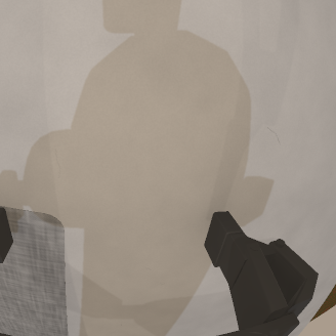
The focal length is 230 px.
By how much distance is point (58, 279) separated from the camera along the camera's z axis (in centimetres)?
12.6

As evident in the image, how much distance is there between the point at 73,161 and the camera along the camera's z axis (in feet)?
0.314

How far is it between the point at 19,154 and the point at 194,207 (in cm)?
9.0

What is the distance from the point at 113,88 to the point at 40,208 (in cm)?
6.9

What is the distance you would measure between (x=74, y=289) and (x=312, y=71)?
0.647 ft

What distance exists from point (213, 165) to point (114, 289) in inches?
4.09

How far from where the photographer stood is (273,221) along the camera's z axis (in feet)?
0.465

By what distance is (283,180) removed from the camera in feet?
0.421

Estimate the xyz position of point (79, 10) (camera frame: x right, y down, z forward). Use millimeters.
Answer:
(-31, -61, 70)

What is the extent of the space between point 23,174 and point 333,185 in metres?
0.200

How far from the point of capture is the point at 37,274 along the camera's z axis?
0.121 meters

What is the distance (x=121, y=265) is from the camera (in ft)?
0.425

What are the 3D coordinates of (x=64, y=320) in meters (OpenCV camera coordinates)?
(-0.077, 0.129, 0.150)

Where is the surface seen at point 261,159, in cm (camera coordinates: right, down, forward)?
(5.0, -0.4, 11.8)

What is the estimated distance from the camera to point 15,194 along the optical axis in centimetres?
9.6

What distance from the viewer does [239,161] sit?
115 millimetres

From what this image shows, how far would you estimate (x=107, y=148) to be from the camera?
9.7 cm
